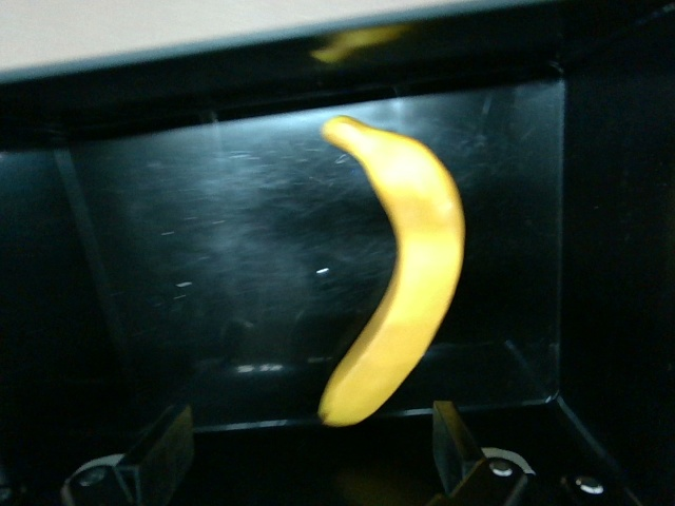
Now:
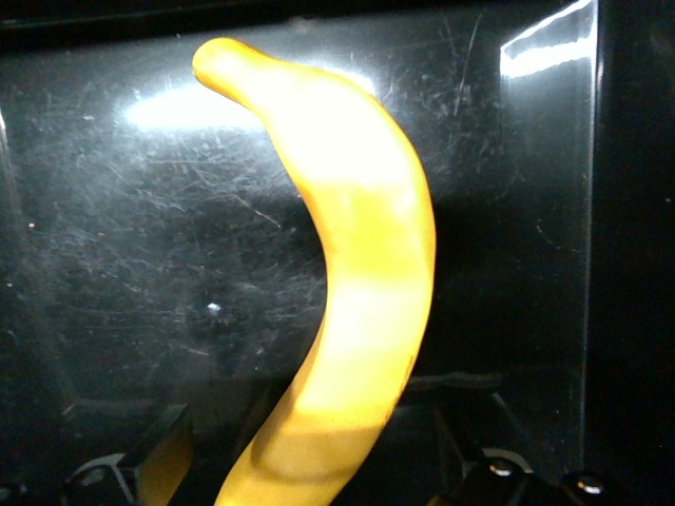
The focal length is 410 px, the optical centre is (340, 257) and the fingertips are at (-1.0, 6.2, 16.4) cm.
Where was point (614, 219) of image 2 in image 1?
[571, 218]
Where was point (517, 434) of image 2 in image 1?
[514, 365]
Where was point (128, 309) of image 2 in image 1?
[270, 272]
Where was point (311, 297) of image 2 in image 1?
[384, 265]
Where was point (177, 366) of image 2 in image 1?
[299, 308]
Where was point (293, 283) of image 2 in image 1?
[374, 256]
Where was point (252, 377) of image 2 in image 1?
[346, 315]
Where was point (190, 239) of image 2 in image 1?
[311, 230]
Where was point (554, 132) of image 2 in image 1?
[537, 163]
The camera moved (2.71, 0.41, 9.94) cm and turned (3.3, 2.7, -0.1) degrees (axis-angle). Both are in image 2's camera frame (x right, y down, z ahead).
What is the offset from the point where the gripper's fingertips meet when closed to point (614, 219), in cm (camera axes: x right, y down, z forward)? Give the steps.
In image 1: (571, 218)
Lens distortion: small
With the camera's turn undone = (571, 218) rotated by (-3.3, -2.7, 0.1) degrees = (545, 243)
Disparity in x = 545 - 614 = -69 px
Pixels from centre = 545 - 340 = 205 px
Depth = (focal length * move right - pixels from centre * move ahead) / disparity = (410 * 2.71 - 205 * 9.94) / (-69) = (1111.1 - 2037.7) / (-69) = -926.6 / (-69) = 13.4 cm
Right of the camera = (x - centre x) * depth / focal length = (614 - 340) * 13.4 / 410 = 9.0 cm
Down from the camera = (y - centre y) * depth / focal length = (219 - 257) * 13.4 / 410 = -1.2 cm
From the fingertips = (right, down, depth) - fingertips = (9.0, -1.2, 13.4) - (-1.0, 6.2, 16.4) = (10.0, -7.4, -3.0) cm
If I closed now, would that point be between the fingertips? no
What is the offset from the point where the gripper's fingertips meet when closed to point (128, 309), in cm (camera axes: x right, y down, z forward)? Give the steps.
In image 1: (270, 272)
Lens distortion: small
With the camera's turn undone = (270, 272) rotated by (-3.3, -2.7, 0.1) degrees = (250, 296)
Disparity in x = 250 - 128 = 122 px
Pixels from centre = 250 - 340 = -90 px
Depth = (focal length * move right - pixels from centre * move ahead) / disparity = (410 * 2.71 - (-90) * 9.94) / 122 = (1111.1 - (-894.6)) / 122 = 2005.7 / 122 = 16.4 cm
Right of the camera = (x - centre x) * depth / focal length = (128 - 340) * 16.4 / 410 = -8.5 cm
Down from the camera = (y - centre y) * depth / focal length = (309 - 257) * 16.4 / 410 = 2.1 cm
From the fingertips = (right, down, depth) - fingertips = (-8.5, 2.1, 16.4) - (-1.0, 6.2, 16.4) = (-7.5, -4.1, 0.0) cm
If I closed now, would that point be between the fingertips? no
